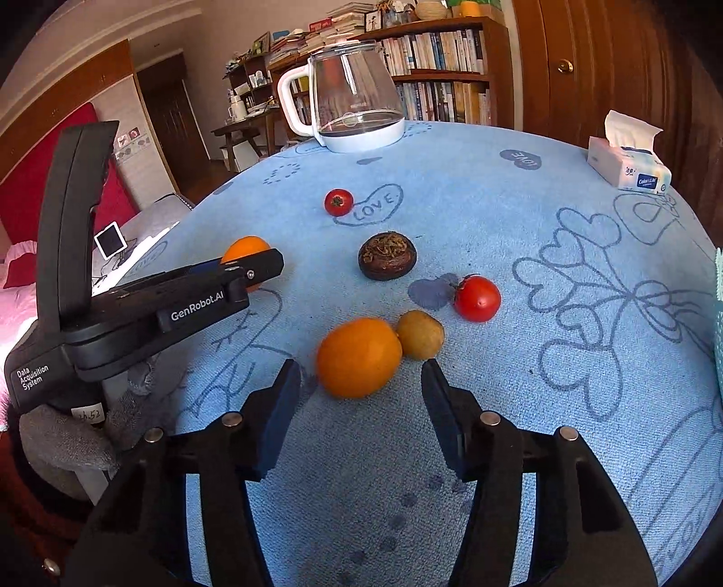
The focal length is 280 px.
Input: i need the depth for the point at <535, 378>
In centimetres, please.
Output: Around 12.4 centimetres
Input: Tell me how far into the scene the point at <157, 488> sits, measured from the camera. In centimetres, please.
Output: Around 4.2 centimetres
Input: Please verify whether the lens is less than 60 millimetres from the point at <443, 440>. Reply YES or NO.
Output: NO
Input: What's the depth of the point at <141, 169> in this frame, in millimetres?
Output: Around 2264 millimetres
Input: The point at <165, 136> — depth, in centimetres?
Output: Around 335.9 centimetres
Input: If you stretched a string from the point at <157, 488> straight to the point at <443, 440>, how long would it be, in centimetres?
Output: Around 8.6 centimetres
